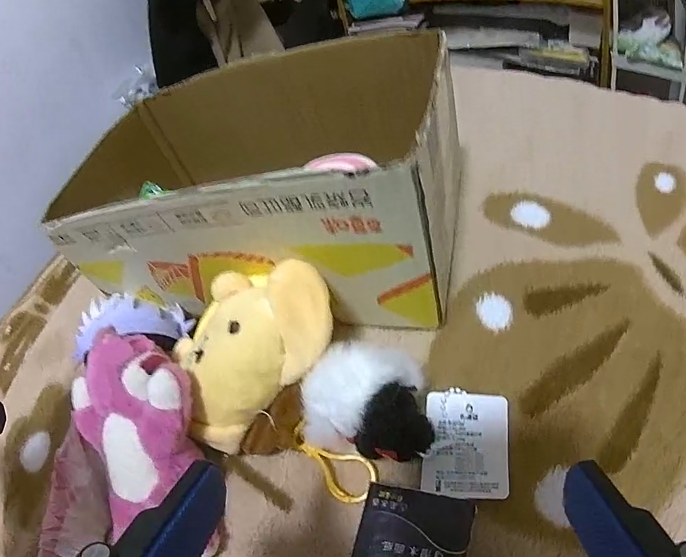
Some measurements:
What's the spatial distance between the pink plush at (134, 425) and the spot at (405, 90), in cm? Approximately 25.1 centimetres.
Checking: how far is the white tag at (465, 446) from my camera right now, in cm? Approximately 17.8 centimetres.
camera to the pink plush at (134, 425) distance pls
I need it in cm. Approximately 17.7 centimetres.
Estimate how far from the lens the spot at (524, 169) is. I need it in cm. Approximately 29.7 centimetres.
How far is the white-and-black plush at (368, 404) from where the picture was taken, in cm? Approximately 16.5 centimetres.
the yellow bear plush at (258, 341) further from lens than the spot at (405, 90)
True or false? False.
